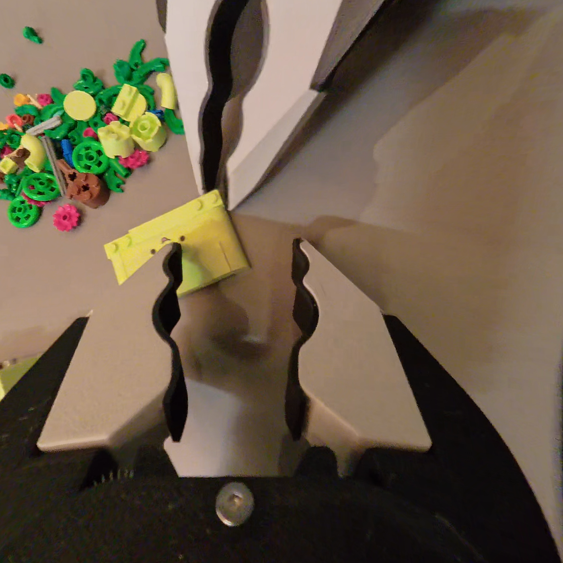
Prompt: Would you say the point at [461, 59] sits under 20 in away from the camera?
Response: Yes.

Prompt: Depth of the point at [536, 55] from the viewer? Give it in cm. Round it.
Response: About 16 cm.

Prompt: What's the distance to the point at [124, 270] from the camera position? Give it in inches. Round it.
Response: 6 in.

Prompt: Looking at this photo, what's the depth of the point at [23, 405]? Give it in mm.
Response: Roughly 62 mm.

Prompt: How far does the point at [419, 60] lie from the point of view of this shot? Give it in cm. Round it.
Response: It's 17 cm away.

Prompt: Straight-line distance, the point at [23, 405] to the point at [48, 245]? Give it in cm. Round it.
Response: approx 13 cm

